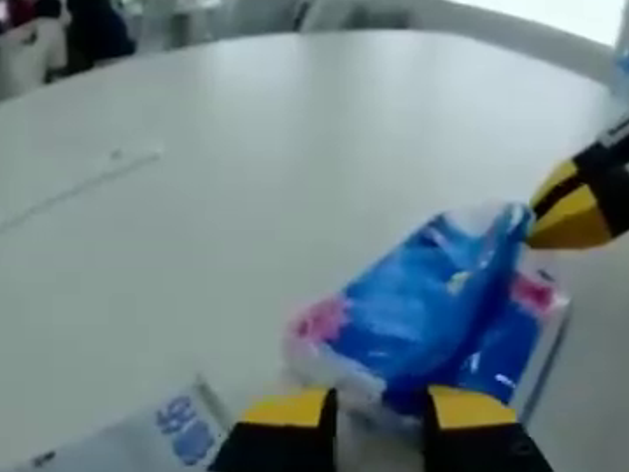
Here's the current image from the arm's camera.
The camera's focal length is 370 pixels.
Question: Can you measure the spot at column 577, row 67 to the blue tissue pack @ column 431, row 313?
Answer: 213.2 centimetres

Question: I need to know which is nearer the camera, the white table @ column 240, row 171 or the blue tissue pack @ column 431, row 313.
Answer: the blue tissue pack

Question: camera to the spot at column 239, row 55 longer than camera to the spot at column 244, row 14?
Answer: no

Question: Taking depth into account, what's the distance between the spot at column 102, row 137 and the white table @ column 240, row 171?
Answer: 20.2 centimetres

Question: For the spot at column 102, row 137 and the spot at column 428, row 279, which is farther from the camera?
Answer: the spot at column 102, row 137

Question: Estimate the camera's range to the spot at column 577, row 67.
Answer: 149.1 centimetres

Question: Given the spot at column 116, row 446 and the spot at column 619, row 27, return the one closer to the camera.
Answer: the spot at column 116, row 446

